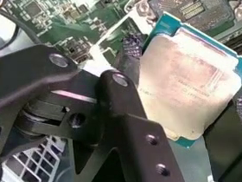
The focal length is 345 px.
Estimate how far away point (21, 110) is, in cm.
9.8
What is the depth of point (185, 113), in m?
0.151
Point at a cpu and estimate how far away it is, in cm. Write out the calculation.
Pixel: (192, 83)
Opposite edges: (140, 58), (224, 108)
Size in pixels = sqrt((224 - 140)^2 + (108 - 58)^2) = 98 px
Physical size: about 4.2 cm
Depth = focal length * physical size / size in pixels = 345 * 4.2 / 98 = 14.8 cm
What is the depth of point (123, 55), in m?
0.135
